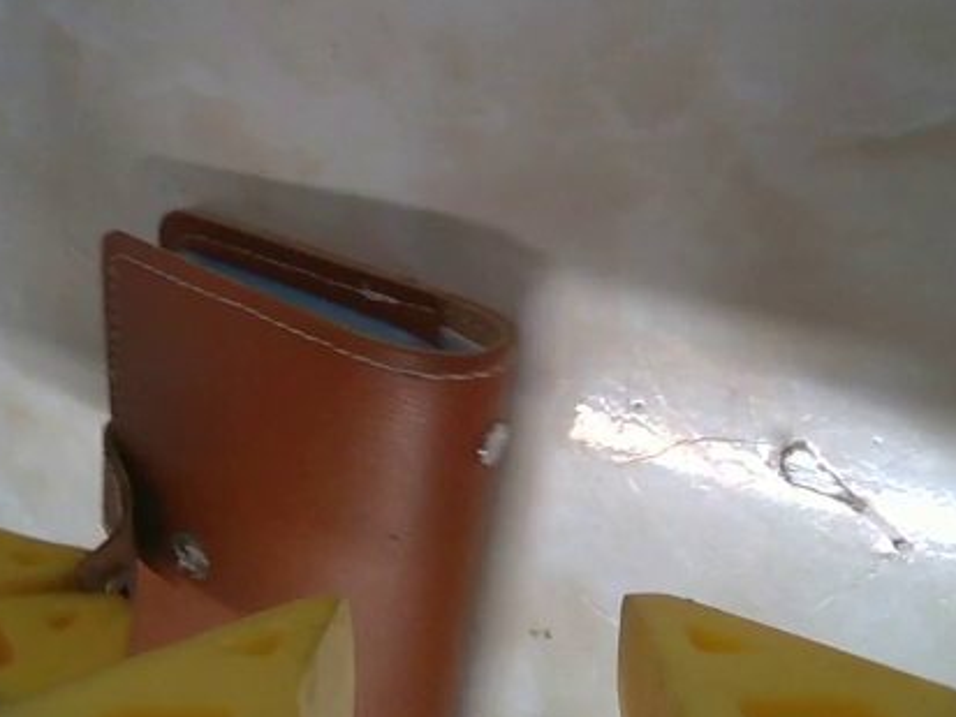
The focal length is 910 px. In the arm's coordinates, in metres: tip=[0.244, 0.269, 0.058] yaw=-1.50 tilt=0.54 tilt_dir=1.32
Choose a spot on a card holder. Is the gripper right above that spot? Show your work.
Card holder: pixel (297, 470)
Spot straight below the gripper: (648, 452)
Gap right in the image: about -0.047 m
Gap up in the image: about -0.004 m
Image right, in the arm's axes = (cos(yaw), sin(yaw)) = (cos(-1.50), sin(-1.50)) = (0.071, -0.997)
Image up, in the arm's axes = (-sin(yaw), cos(yaw)) = (0.997, 0.071)
Move = gap right * image right + gap up * image up = -0.047 * (0.071, -0.997) + (-0.004) * (0.997, 0.071) = (-0.007, 0.047) m
New position = tip + move = (0.244, 0.269) + (-0.007, 0.047) = (0.237, 0.316) m
Length of the move = sqrt((-0.007)^2 + 0.047^2) = 0.048 m
Lined up (within 0.02 m)? 0.048 >= 0.02, so no
